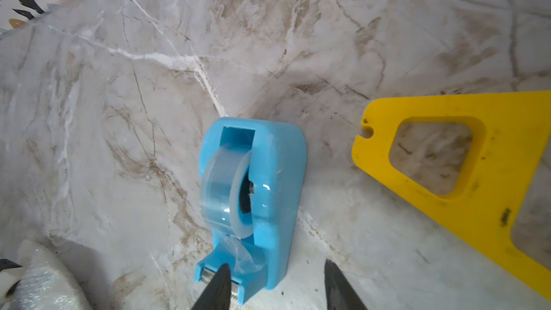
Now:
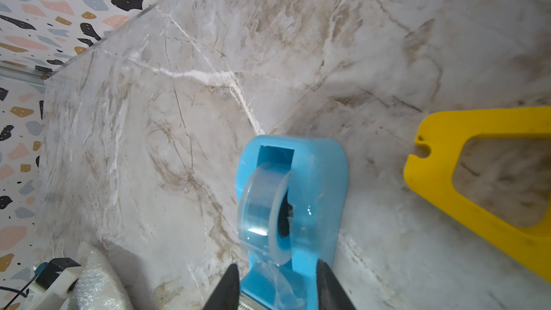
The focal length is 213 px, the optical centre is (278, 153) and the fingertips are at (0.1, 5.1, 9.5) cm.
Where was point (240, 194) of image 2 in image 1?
[202, 174]
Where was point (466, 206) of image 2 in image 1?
[399, 179]
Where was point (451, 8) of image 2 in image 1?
[394, 9]
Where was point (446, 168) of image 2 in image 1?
[385, 147]
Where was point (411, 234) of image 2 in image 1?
[358, 206]
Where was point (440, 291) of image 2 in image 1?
[380, 253]
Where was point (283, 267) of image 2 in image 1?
[245, 242]
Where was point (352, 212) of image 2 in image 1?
[310, 190]
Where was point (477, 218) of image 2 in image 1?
[407, 188]
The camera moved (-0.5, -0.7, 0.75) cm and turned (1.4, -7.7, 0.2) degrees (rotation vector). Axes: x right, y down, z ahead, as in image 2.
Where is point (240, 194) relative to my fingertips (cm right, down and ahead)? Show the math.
In image 1: (202, 174)
Lens distortion: small, but non-square pixels can throw off triangulation
Depth ≈ 12.6 cm
Right of the camera = (x − centre x) × depth ÷ focal length = (240 − 278) × 12.6 ÷ 213 = -2.2 cm
Down from the camera = (y − centre y) × depth ÷ focal length = (194 − 153) × 12.6 ÷ 213 = 2.4 cm
From the fingertips = (right, down, depth) − fingertips = (-2.2, 2.4, 12.6) − (0.1, 5.1, 9.5) = (-2.3, -2.7, 3.1) cm
Between the fingers? no
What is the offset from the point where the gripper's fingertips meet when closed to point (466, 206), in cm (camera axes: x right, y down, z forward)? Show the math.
In image 1: (399, 179)
Lens distortion: small
With the camera's turn undone = (399, 179) rotated by (-1.4, 7.7, -0.2) degrees = (441, 186)
Disparity in x = 441 − 466 = -25 px
Pixels from centre = 441 − 278 = 163 px
Depth = (focal length × move right − pixels from centre × move ahead) ÷ disparity = (213 × (-0.5) − 163 × 0.75) ÷ (-25) = (-106.5 − 122.25) ÷ (-25) = -228.75 ÷ (-25) = 9.2 cm
Right of the camera ≈ 8.2 cm
Down from the camera ≈ 2.1 cm
From the fingertips = (right, down, depth) − fingertips = (8.2, 2.1, 9.2) − (0.1, 5.1, 9.5) = (8.1, -3.0, -0.3) cm
Between the fingers? no
